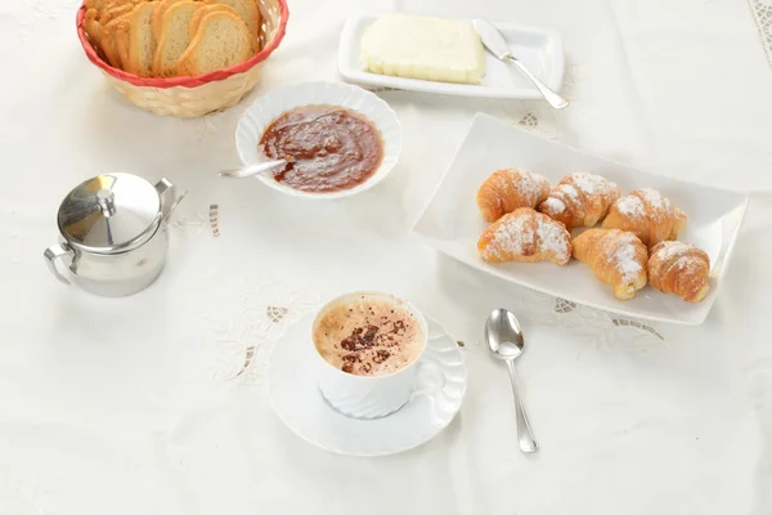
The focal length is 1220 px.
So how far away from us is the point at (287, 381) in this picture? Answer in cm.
87.3
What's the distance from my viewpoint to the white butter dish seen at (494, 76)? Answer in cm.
111.7
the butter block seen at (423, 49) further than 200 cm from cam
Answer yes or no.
No
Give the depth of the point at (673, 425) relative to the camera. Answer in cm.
89.0
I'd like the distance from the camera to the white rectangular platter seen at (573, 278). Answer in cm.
95.3
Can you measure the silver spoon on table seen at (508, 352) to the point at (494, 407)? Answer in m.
0.048
